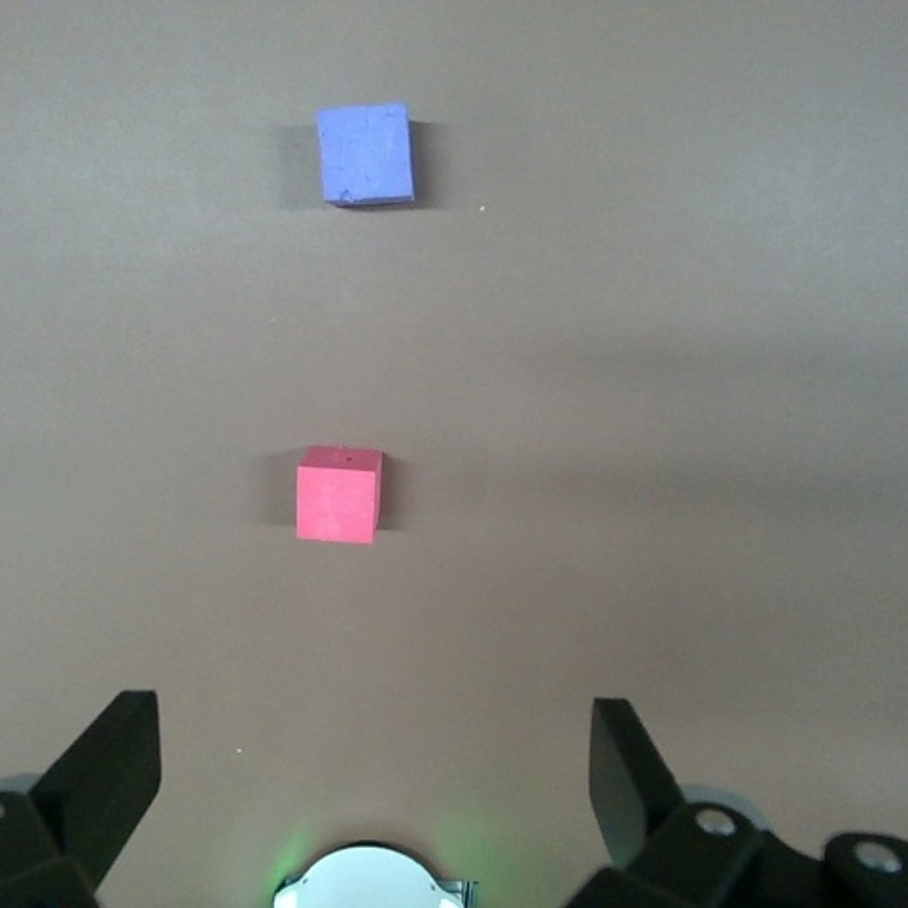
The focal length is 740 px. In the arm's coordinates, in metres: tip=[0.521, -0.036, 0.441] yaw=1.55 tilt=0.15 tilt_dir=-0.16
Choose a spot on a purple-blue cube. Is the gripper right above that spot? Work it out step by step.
Purple-blue cube: pixel (364, 140)
Where the gripper would land: (420, 411)
Error right in the image ≈ -0.033 m
Error up in the image ≈ 0.196 m
Image right, in the arm's axes = (cos(yaw), sin(yaw)) = (cos(1.55), sin(1.55)) = (0.021, 1.000)
Image up, in the arm's axes = (-sin(yaw), cos(yaw)) = (-1.000, 0.021)
Move = error right · image right + error up · image up = -0.033 · (0.021, 1.000) + 0.196 · (-1.000, 0.021) = (-0.197, -0.029) m
Target = tip + move = (0.521, -0.036) + (-0.197, -0.029) = (0.324, -0.065) m
Distance to move = √((-0.197)² + (-0.029)²) = 0.199 m
Lined up (within 0.02 m)? 0.199 ≥ 0.02, so no
